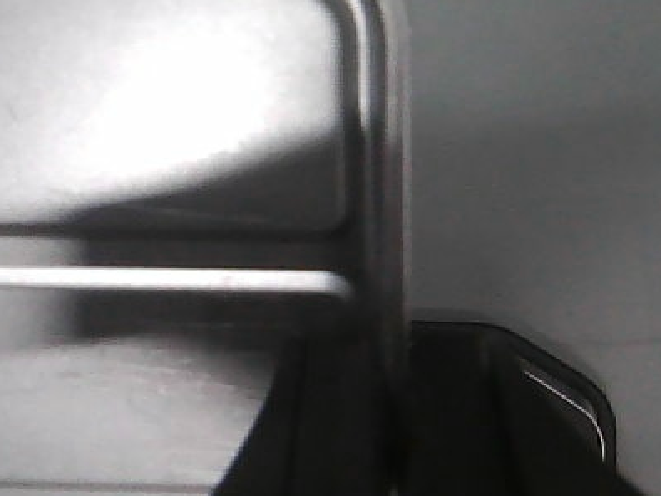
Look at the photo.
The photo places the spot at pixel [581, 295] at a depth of 39.3 inches.
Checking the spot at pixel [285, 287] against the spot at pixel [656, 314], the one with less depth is the spot at pixel [285, 287].
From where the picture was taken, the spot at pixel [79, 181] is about 5.4 inches away.
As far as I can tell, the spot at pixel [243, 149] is 4.7 inches from the camera.
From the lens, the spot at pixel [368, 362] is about 4.1 inches away.
